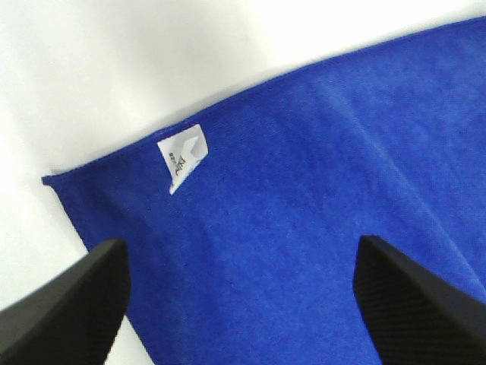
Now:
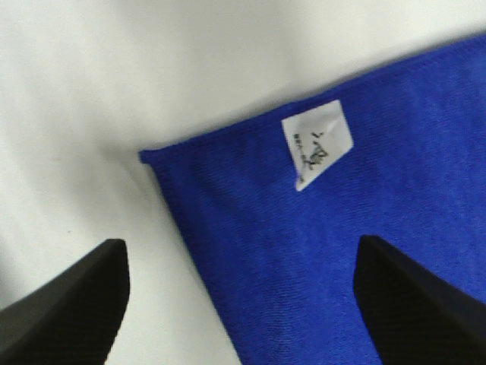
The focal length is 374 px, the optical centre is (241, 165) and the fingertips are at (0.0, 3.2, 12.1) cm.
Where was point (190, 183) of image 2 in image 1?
[88, 201]
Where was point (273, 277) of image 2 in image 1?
[167, 273]
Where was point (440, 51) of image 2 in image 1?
[268, 83]
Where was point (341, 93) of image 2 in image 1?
[199, 119]
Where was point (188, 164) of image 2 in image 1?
[85, 185]
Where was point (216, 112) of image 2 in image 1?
[104, 142]
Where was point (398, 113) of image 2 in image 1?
[245, 130]
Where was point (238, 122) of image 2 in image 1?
[122, 148]
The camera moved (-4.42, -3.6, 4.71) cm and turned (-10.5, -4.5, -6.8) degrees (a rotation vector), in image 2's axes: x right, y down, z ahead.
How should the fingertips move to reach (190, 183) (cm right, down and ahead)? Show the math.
In image 1: (88, 201)
Lens distortion: small
With the camera's turn undone = (88, 201) rotated by (10.5, 4.5, 6.8) degrees = (122, 116)
Disparity in x = 122 − 190 = -68 px
Pixels from centre = 122 − 241 = -119 px
Depth = (focal length × move right − pixels from centre × move ahead) ÷ disparity = (374 × (-4.42) − (-119) × 4.71) ÷ (-68) = (-1653.08 − (-560.49)) ÷ (-68) = -1092.59 ÷ (-68) = 16.1 cm
Right of the camera = (x − centre x) × depth ÷ focal length = (190 − 241) × 16.1 ÷ 374 = -2.2 cm
Down from the camera = (y − centre y) × depth ÷ focal length = (183 − 165) × 16.1 ÷ 374 = 0.8 cm
From the fingertips = (right, down, depth) − fingertips = (-2.2, 0.8, 16.1) − (0.0, 3.2, 12.1) = (-2.2, -2.4, 4.0) cm
Is that point where the fingertips would close? no
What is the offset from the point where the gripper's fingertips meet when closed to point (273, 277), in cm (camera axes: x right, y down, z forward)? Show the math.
In image 1: (167, 273)
Lens distortion: small
With the camera's turn undone = (167, 273) rotated by (10.5, 4.5, 6.8) degrees = (191, 194)
Disparity in y = 194 − 277 = -83 px
Pixels from centre = 194 − 165 = 29 px
Depth = (focal length × move down − pixels from centre × move ahead) ÷ disparity = (374 × (-3.6) − 29 × 4.71) ÷ (-83) = (-1346.4 − 136.59) ÷ (-83) = -1482.99 ÷ (-83) = 17.9 cm
Right of the camera = (x − centre x) × depth ÷ focal length = (273 − 241) × 17.9 ÷ 374 = 1.5 cm
Down from the camera = (y − centre y) × depth ÷ focal length = (277 − 165) × 17.9 ÷ 374 = 5.4 cm
From the fingertips = (right, down, depth) − fingertips = (1.5, 5.4, 17.9) − (0.0, 3.2, 12.1) = (1.5, 2.2, 5.8) cm
Is that point where the fingertips would close? no
